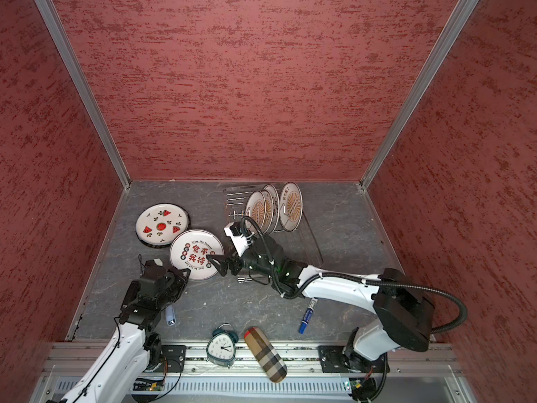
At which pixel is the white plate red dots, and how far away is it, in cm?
(268, 188), 101.5 cm
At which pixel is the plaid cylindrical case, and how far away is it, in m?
(276, 371), 0.705 m
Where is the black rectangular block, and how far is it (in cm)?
(126, 307), 64.3 cm
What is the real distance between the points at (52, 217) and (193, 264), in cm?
46.2
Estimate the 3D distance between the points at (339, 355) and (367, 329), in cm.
20.9
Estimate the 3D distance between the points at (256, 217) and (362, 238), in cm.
45.9
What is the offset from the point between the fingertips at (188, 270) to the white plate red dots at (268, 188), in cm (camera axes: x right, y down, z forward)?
29.6, -29.6, 15.6
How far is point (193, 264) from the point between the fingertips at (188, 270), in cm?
3.2
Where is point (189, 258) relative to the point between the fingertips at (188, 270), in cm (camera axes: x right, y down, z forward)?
-0.1, -3.7, 2.6
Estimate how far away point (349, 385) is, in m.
0.72
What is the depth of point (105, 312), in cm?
83.7
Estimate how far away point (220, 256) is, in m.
0.69
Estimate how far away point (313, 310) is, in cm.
83.9
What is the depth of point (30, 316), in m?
0.68
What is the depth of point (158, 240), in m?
0.98
